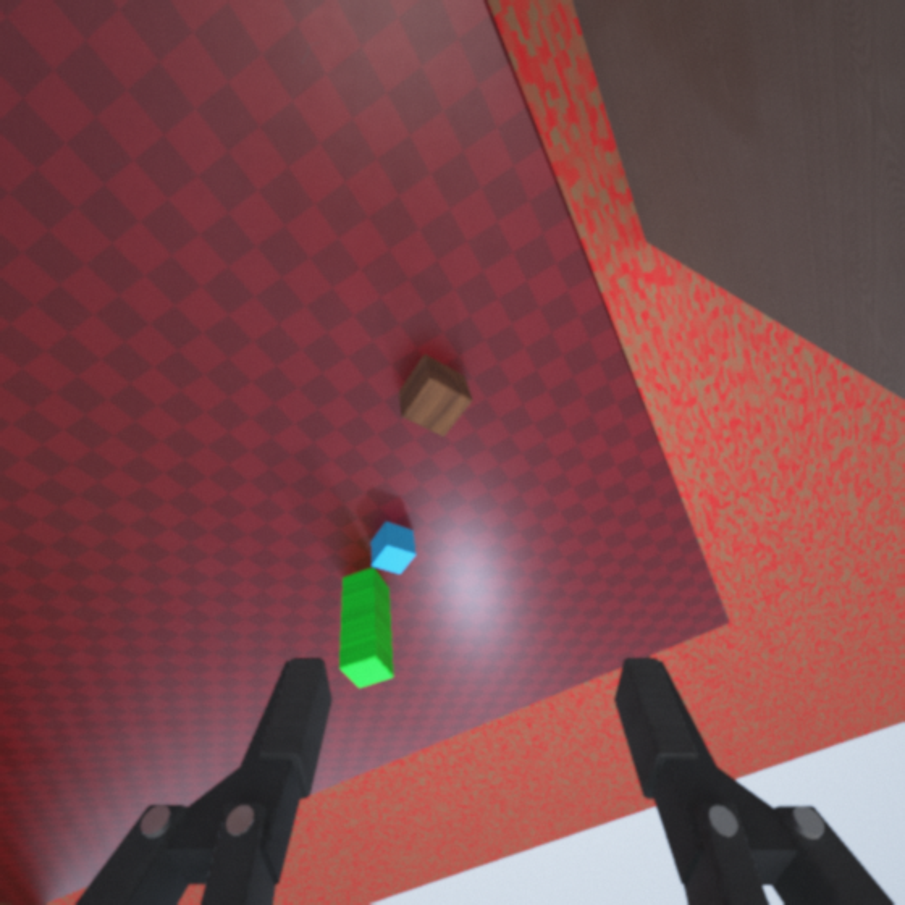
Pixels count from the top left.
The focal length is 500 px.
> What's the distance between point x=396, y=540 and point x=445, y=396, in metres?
0.128 m
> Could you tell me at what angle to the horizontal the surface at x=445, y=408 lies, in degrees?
0°
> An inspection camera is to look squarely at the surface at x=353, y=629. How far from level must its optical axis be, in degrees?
0°
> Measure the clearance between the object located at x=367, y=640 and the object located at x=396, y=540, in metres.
0.024 m
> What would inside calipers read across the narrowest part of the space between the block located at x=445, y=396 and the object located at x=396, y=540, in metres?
0.099 m
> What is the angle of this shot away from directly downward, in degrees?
38°
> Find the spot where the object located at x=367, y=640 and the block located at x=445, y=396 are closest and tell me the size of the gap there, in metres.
0.148 m
